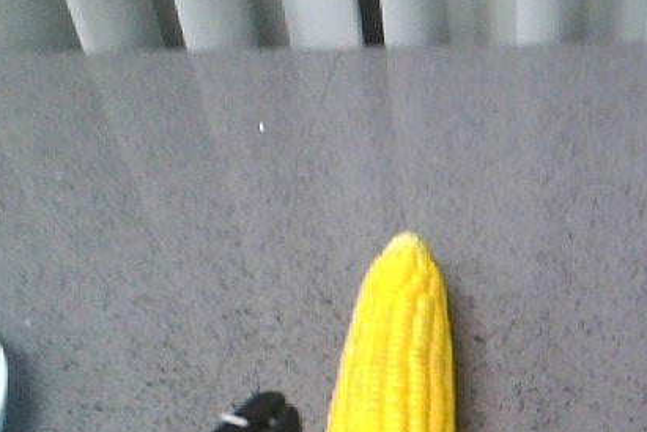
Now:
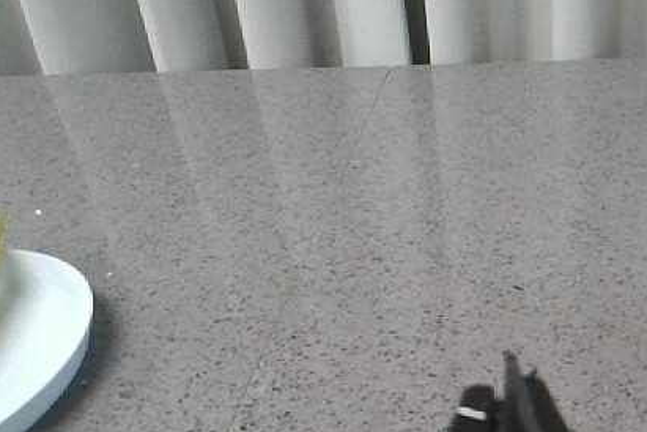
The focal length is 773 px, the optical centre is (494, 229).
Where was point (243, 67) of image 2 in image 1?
[178, 44]
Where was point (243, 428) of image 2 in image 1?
out of view
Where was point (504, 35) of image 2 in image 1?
[464, 13]
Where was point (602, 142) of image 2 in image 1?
[568, 151]
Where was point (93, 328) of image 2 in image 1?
[9, 395]
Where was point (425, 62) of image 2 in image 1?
[379, 43]
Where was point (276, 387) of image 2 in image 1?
out of view
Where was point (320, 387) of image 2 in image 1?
out of view
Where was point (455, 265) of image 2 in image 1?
hidden
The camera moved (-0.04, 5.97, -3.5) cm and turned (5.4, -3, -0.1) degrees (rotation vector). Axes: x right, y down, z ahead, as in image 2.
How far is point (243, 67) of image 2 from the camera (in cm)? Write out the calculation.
Same point in image 1: (178, 44)
Lens distortion: small
Corrected for the turn = (178, 44) rotated by (-5.4, 3, 0.1) degrees = (230, 122)
Parallax in y = 122 − 67 = 55 px
Pixels from centre = 122 − 229 = -107 px
Depth = (focal length × move down − pixels from centre × move ahead) ÷ parallax = (773 × 5.97 − (-107) × (-3.5)) ÷ 55 = (4614.81 − 374.5) ÷ 55 = 4240.31 ÷ 55 = 77.1 cm
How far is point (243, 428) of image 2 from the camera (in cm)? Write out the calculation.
Same point in image 1: out of view, so can't triangulate
Depth by eye ≈ 33.4 cm
